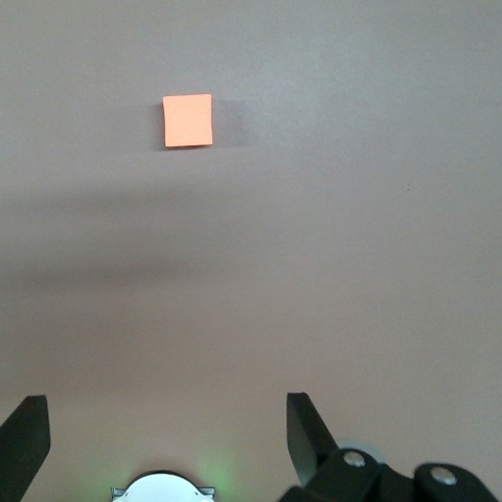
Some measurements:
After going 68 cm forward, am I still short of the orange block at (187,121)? no
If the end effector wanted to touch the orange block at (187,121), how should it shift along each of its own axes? right by 0.5 cm, up by 18.3 cm, forward by 37.0 cm
